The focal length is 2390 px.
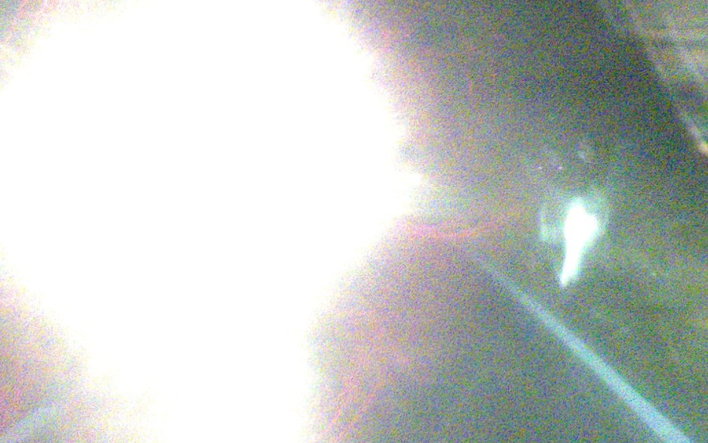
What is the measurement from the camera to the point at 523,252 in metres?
32.1

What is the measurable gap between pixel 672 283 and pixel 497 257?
7715 millimetres

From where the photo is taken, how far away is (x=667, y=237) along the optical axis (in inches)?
1117

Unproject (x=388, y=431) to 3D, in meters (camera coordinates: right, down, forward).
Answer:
(0.18, 1.12, 12.77)

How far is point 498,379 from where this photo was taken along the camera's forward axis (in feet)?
51.9

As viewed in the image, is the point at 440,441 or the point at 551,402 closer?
the point at 440,441

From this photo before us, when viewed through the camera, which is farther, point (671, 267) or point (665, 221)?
point (665, 221)

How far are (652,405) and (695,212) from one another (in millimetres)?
15591

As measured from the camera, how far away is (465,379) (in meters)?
15.7

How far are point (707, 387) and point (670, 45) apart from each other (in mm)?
29258

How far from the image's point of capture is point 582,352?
17.8 meters

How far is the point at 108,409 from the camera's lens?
1378 cm

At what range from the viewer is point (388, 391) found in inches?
577

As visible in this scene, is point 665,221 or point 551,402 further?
point 665,221

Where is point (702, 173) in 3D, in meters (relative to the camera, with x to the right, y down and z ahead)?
(4.88, -0.66, 33.22)

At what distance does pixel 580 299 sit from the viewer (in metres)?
22.8

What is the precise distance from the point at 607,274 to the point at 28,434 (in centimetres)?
1431

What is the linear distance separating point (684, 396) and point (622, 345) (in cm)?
376

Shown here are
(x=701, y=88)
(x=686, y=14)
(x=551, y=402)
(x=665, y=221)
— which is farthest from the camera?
(x=686, y=14)

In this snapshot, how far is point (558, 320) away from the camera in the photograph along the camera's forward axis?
69.8 ft

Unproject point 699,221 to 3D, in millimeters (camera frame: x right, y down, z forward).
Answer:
(4200, -6, 28920)

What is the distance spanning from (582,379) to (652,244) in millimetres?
13029

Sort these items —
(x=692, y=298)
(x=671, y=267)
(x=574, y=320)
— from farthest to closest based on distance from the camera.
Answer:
(x=671, y=267), (x=692, y=298), (x=574, y=320)
